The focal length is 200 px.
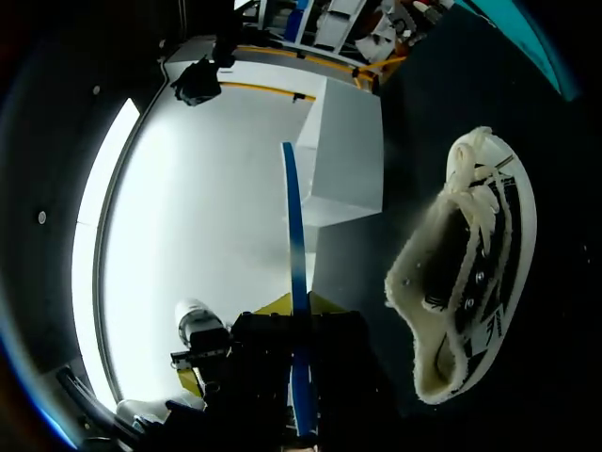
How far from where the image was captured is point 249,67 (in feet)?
5.05

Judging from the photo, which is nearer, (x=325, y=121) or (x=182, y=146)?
(x=325, y=121)

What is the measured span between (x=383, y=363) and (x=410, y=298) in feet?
0.63

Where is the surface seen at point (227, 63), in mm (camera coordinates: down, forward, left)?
(-1473, 1299, 689)

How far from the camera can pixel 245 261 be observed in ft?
4.85

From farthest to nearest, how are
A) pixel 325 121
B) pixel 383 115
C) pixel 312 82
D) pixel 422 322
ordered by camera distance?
pixel 312 82, pixel 383 115, pixel 325 121, pixel 422 322

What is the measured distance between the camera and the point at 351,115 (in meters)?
0.36

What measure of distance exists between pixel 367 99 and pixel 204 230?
145.0 centimetres

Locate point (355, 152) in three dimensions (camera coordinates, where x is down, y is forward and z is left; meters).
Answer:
(-0.135, 0.350, -0.100)

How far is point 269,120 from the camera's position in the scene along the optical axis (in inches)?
63.98

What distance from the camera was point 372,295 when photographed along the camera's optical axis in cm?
32.9

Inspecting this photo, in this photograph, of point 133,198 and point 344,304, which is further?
point 133,198

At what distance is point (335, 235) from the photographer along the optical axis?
0.56 m

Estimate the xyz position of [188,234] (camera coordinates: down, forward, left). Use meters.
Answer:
(0.091, 1.418, 0.910)

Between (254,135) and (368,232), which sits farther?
(254,135)

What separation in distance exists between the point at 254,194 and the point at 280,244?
446mm

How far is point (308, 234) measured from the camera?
5.168ft

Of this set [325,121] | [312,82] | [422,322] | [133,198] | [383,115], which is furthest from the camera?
[312,82]

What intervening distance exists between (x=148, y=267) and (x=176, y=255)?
0.34 metres

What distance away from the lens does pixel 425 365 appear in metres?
0.13

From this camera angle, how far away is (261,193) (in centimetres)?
155.3

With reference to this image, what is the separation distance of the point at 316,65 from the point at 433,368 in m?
2.37

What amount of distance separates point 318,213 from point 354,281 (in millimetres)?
173
